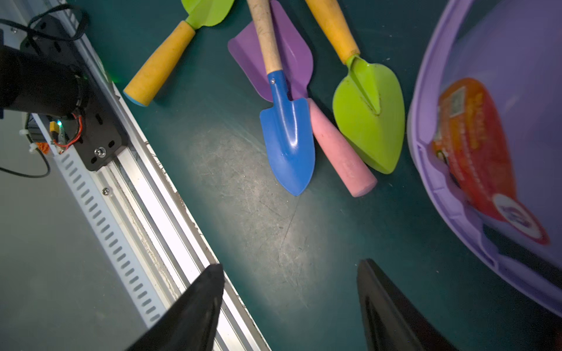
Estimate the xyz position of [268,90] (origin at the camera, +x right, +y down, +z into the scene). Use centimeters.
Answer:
(-1.5, -7.8, 22.2)

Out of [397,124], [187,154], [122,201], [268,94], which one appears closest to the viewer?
[397,124]

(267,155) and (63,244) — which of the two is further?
(63,244)

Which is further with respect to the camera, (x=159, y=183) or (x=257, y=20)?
(x=159, y=183)

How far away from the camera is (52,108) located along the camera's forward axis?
0.776 feet

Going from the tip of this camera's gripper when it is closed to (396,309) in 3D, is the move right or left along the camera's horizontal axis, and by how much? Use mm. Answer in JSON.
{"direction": "right", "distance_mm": 38}

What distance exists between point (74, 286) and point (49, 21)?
1.126 feet

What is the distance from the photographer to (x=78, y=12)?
0.264 m

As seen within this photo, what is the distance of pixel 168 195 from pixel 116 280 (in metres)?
0.144

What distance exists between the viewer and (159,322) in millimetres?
61

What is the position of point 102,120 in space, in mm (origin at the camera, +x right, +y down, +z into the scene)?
(-237, -55, 259)

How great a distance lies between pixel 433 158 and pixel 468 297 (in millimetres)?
179

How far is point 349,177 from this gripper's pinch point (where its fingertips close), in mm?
118

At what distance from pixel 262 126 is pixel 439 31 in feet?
0.528

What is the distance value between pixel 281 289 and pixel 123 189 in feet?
0.800

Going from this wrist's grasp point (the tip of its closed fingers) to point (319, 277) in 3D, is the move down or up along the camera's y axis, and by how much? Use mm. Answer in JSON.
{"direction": "down", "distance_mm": 70}

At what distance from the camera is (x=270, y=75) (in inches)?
7.99

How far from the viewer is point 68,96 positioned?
24.0 cm

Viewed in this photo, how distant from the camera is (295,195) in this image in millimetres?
215

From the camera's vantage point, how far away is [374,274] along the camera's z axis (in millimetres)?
81

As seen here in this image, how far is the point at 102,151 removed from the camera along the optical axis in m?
0.255

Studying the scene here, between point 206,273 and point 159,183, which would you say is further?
point 159,183

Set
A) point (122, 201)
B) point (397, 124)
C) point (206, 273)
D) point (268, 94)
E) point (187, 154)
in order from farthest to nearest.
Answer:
point (122, 201) > point (187, 154) > point (268, 94) > point (397, 124) > point (206, 273)

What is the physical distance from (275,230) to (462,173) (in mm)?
176

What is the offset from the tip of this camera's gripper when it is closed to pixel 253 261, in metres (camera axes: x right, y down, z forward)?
(-0.035, 0.059, 0.144)

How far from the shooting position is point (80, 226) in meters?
0.283

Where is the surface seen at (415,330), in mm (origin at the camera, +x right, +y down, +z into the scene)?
(40, 46, 58)
